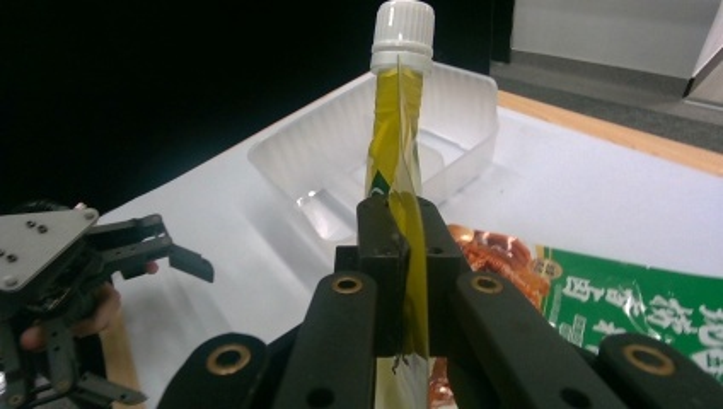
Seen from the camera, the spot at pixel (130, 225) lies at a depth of 29.5 cm.
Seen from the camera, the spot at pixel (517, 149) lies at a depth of 42.1 cm.
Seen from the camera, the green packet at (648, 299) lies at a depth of 26.1 cm.
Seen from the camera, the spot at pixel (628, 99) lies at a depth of 148.0 cm.
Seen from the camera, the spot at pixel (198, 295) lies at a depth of 36.9 cm.
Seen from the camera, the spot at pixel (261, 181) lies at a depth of 48.5 cm.
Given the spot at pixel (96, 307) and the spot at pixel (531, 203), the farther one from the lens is the spot at pixel (531, 203).
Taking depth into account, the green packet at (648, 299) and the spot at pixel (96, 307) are 40.6 cm apart.
